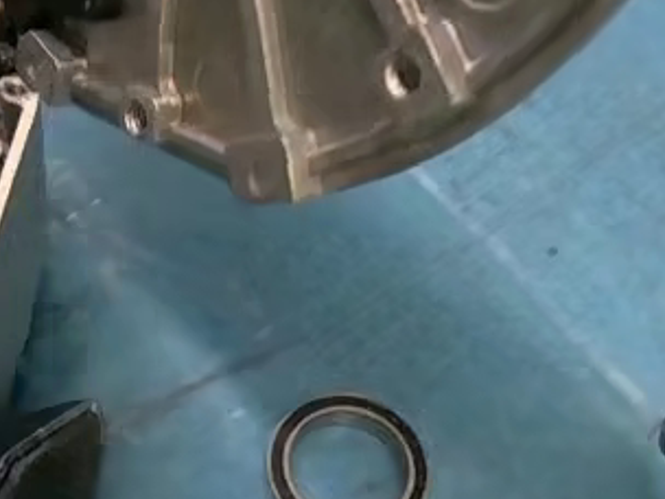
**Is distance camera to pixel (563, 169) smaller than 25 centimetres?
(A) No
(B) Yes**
B

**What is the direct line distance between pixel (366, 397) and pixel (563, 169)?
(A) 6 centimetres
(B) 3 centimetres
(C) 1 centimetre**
A

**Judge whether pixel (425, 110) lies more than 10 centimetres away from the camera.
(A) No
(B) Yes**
A

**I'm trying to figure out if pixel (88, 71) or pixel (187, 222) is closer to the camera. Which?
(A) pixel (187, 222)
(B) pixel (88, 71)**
B

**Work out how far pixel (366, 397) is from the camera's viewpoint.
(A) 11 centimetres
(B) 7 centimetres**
A

